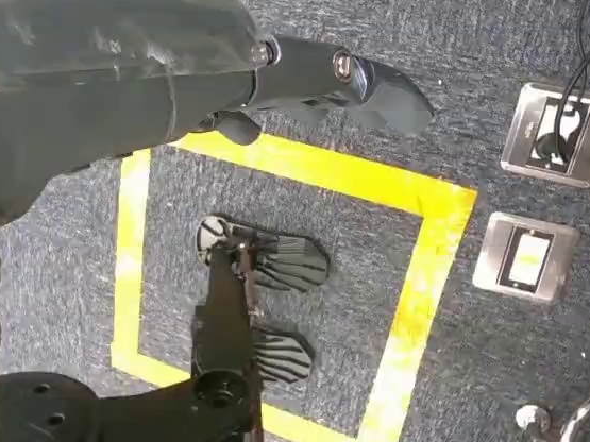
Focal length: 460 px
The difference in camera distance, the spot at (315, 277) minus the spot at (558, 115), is 26.4 centimeters.
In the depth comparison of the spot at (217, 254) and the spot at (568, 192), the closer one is the spot at (568, 192).
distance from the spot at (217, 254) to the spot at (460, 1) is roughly 42.9 centimeters
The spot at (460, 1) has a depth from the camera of 50.7 centimeters.
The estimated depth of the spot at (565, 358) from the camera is 57.1 centimeters.
